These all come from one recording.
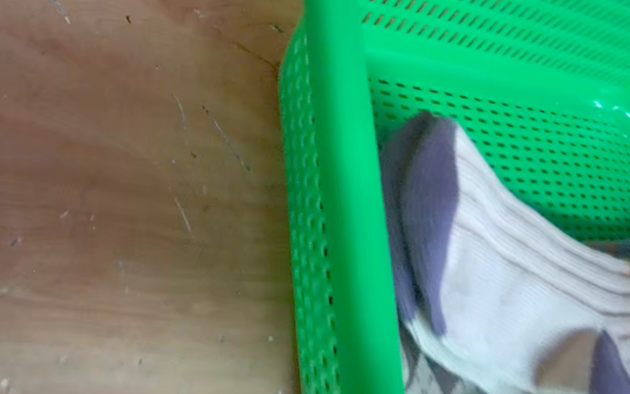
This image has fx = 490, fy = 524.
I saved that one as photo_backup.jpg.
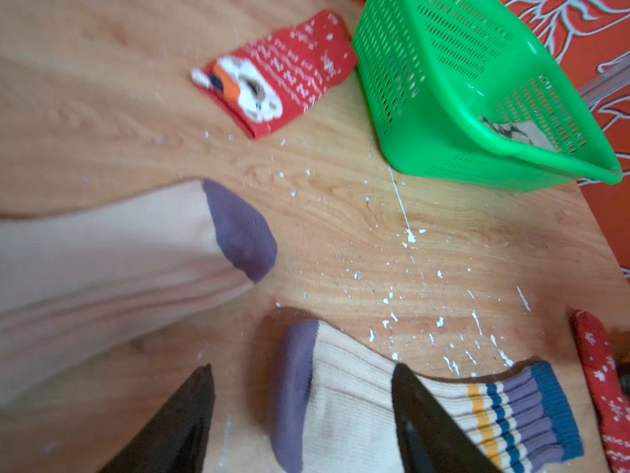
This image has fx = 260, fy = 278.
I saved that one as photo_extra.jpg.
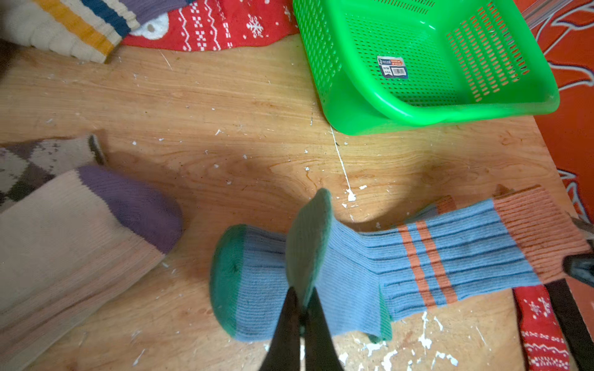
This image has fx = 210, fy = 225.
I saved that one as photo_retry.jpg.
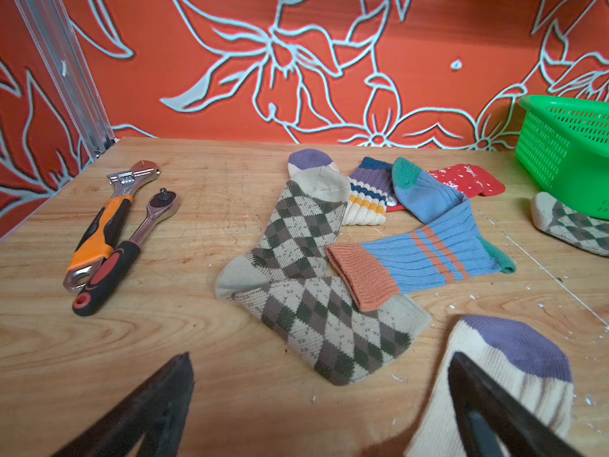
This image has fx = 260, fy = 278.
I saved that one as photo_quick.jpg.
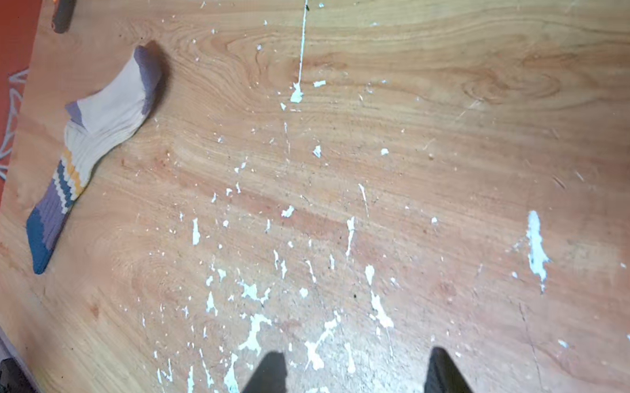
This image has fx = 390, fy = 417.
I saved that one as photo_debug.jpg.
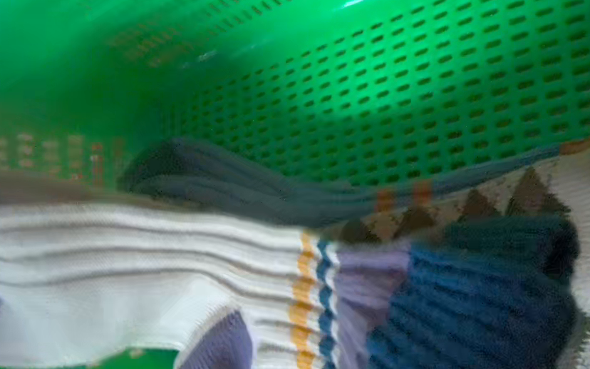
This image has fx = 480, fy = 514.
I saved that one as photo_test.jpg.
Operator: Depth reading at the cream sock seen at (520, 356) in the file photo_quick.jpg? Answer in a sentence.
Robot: The estimated depth of the cream sock seen at (520, 356) in the file photo_quick.jpg from the camera is 184mm.
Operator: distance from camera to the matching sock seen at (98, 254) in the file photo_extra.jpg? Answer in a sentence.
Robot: The matching sock seen at (98, 254) in the file photo_extra.jpg sits 135mm from the camera.
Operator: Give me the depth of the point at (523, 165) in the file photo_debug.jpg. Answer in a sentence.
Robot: The point at (523, 165) in the file photo_debug.jpg sits 174mm from the camera.
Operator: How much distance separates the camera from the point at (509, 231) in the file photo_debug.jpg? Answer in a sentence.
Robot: The camera sees the point at (509, 231) in the file photo_debug.jpg at a depth of 178mm.
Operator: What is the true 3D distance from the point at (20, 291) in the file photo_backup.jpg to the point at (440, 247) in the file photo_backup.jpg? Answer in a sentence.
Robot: The segment joining the point at (20, 291) in the file photo_backup.jpg and the point at (440, 247) in the file photo_backup.jpg has a length of 145mm.
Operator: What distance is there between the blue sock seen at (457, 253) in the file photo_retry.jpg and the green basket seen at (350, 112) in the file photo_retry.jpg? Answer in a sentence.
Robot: distance from the blue sock seen at (457, 253) in the file photo_retry.jpg to the green basket seen at (350, 112) in the file photo_retry.jpg is roughly 166mm
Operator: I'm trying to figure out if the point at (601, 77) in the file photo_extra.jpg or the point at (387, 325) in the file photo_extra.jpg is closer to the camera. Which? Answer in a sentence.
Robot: Between the point at (601, 77) in the file photo_extra.jpg and the point at (387, 325) in the file photo_extra.jpg, the one closer to the camera is the point at (387, 325) in the file photo_extra.jpg.
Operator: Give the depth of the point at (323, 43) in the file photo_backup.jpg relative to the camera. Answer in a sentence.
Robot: The distance from the camera to the point at (323, 43) in the file photo_backup.jpg comes out to 142mm.
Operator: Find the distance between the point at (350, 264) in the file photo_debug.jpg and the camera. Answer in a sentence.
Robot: The point at (350, 264) in the file photo_debug.jpg has a depth from the camera of 236mm.
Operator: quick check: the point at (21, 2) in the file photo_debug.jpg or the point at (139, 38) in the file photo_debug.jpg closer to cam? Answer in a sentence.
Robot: Of the point at (21, 2) in the file photo_debug.jpg and the point at (139, 38) in the file photo_debug.jpg, nearest the camera position is the point at (139, 38) in the file photo_debug.jpg.
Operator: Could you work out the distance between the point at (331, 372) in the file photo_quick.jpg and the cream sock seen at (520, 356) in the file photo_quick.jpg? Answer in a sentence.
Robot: In the real scene, the point at (331, 372) in the file photo_quick.jpg and the cream sock seen at (520, 356) in the file photo_quick.jpg are separated by 142mm, point to point.
